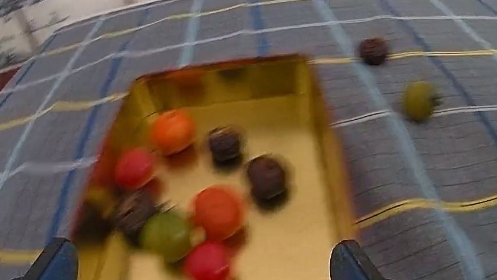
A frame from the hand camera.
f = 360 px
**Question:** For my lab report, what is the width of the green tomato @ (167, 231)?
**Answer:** The green tomato @ (167, 231): about 0.034 m.

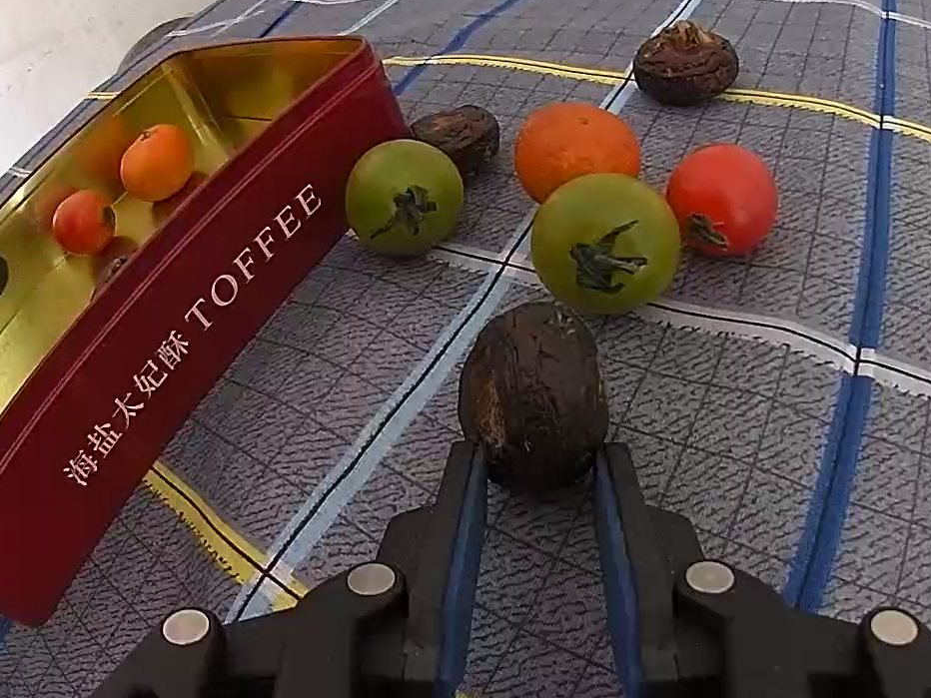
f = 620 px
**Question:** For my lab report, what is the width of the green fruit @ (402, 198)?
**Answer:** The green fruit @ (402, 198): about 0.036 m.

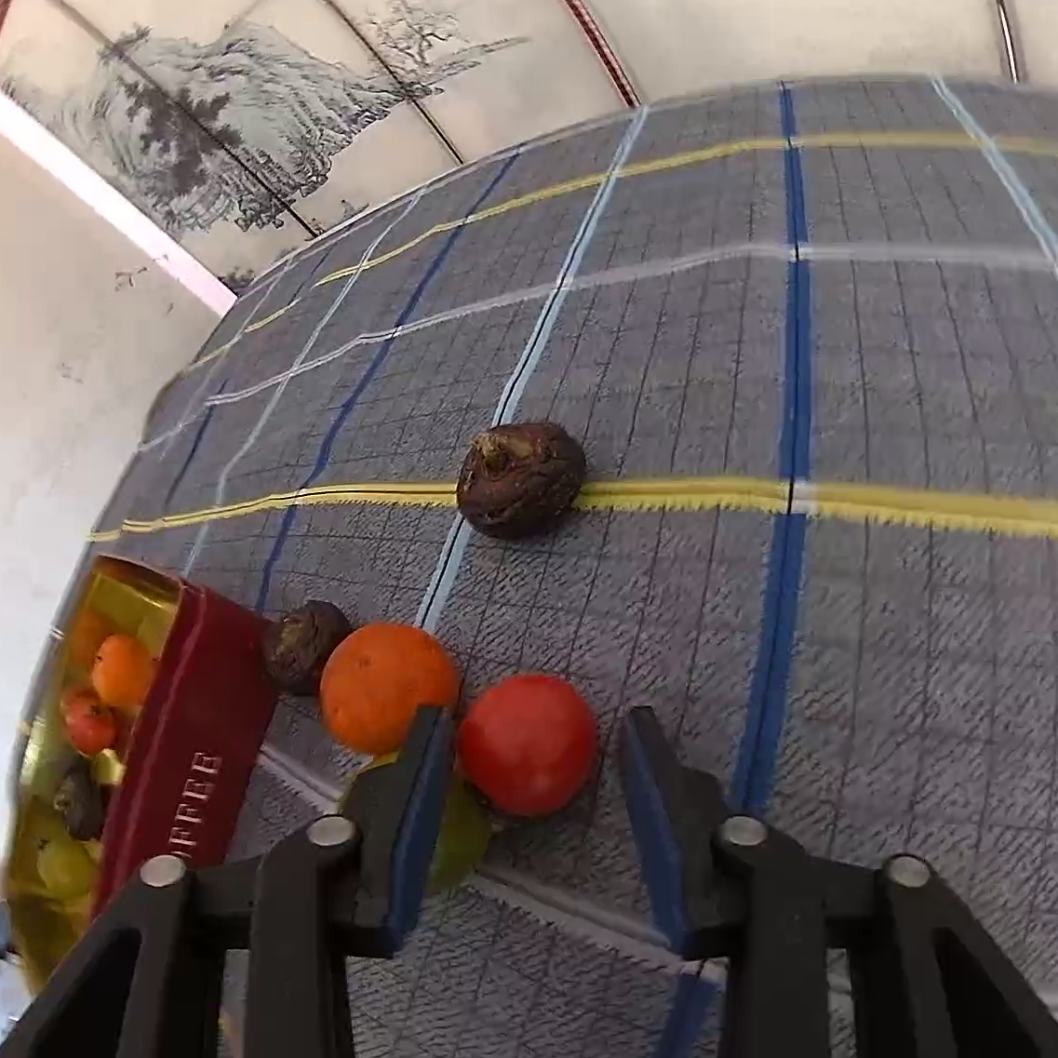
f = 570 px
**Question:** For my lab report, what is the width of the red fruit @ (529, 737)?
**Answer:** The red fruit @ (529, 737): about 0.029 m.

